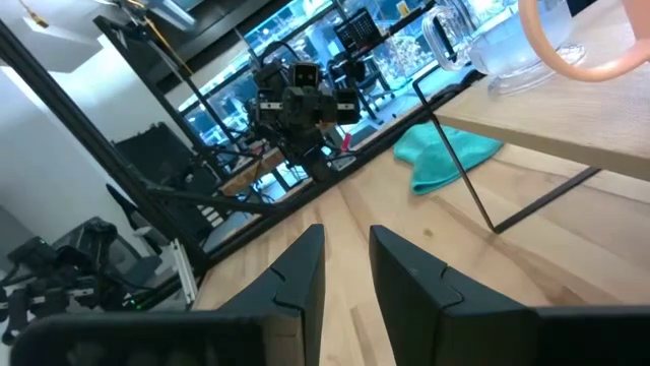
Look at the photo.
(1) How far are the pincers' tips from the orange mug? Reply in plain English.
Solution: It measures 131 millimeters.
